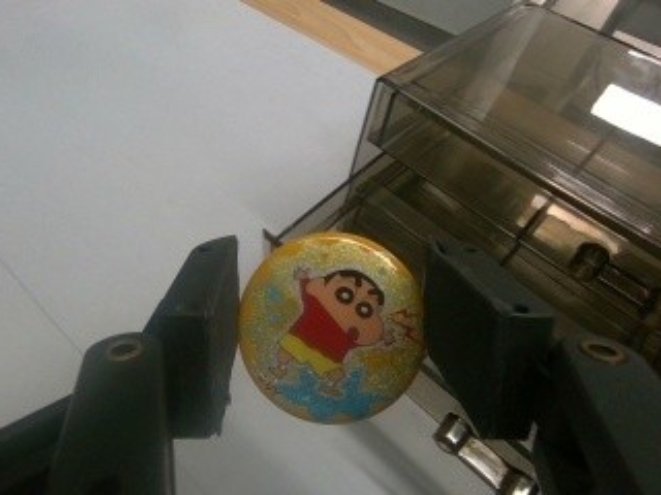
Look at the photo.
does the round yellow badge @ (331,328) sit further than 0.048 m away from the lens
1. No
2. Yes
2.
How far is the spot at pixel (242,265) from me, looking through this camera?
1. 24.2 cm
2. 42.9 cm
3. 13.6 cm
1.
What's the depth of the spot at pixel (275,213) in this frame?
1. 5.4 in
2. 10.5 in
2.
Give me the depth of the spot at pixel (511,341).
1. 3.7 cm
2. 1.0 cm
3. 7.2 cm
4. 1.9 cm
3.
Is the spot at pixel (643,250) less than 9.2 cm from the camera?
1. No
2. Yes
1.
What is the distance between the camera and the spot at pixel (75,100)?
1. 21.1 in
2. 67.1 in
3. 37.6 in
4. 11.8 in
4.
